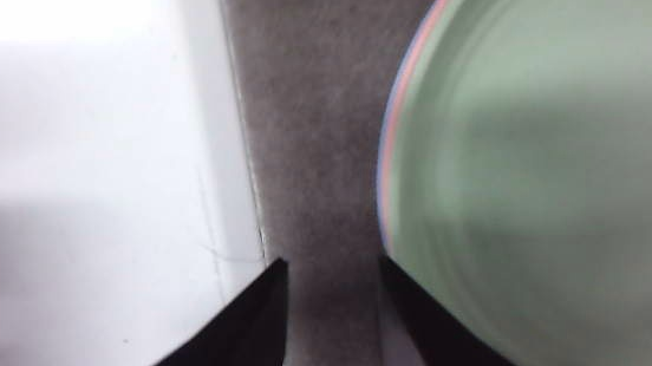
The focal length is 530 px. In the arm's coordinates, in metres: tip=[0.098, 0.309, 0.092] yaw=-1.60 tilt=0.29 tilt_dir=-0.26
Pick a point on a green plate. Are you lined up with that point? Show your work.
Green plate: pixel (540, 155)
Spot straight below the gripper: (318, 210)
Gap right in the image ~ 0.078 m
Gap up in the image ~ 0.021 m
Image right, in the arm's axes = (cos(yaw), sin(yaw)) = (cos(-1.60), sin(-1.60)) = (-0.029, -1.000)
Image up, in the arm's axes = (-sin(yaw), cos(yaw)) = (1.000, -0.029)
Move = gap right * image right + gap up * image up = 0.078 * (-0.029, -1.000) + 0.021 * (1.000, -0.029) = (0.019, -0.079) m
New position = tip + move = (0.098, 0.309) + (0.019, -0.079) = (0.117, 0.230) m
Distance to move = sqrt(0.019**2 + (-0.079)**2) = 0.081 m
Lined up (within 0.02 m)? 0.081 >= 0.02, so no
